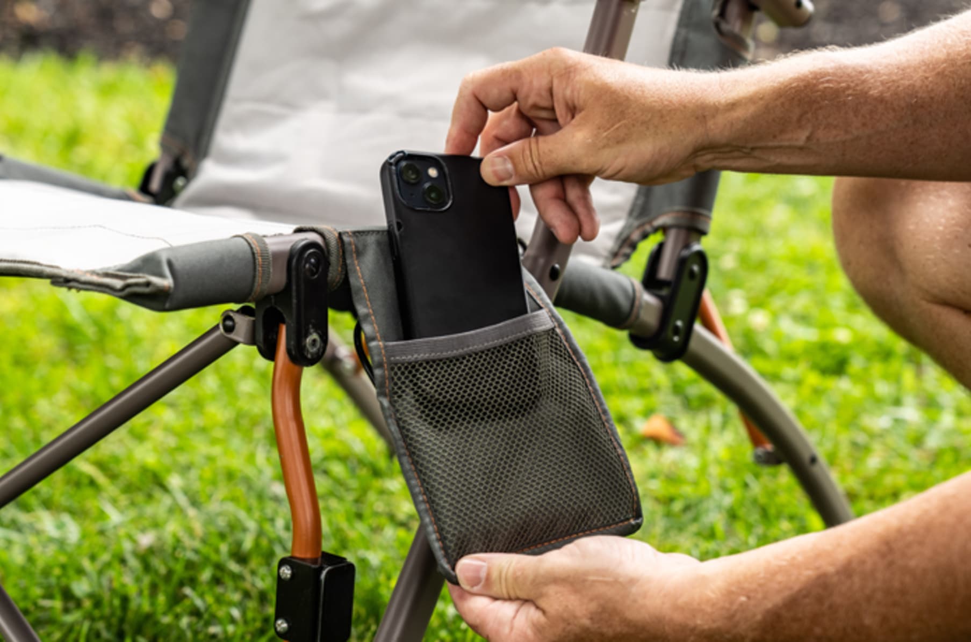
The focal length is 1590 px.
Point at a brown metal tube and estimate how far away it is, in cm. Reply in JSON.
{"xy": [295, 454], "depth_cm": 86.6}
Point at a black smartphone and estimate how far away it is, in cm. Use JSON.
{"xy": [451, 245], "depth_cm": 90.4}
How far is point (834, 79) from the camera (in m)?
0.943
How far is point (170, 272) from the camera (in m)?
0.793
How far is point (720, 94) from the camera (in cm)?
95.1
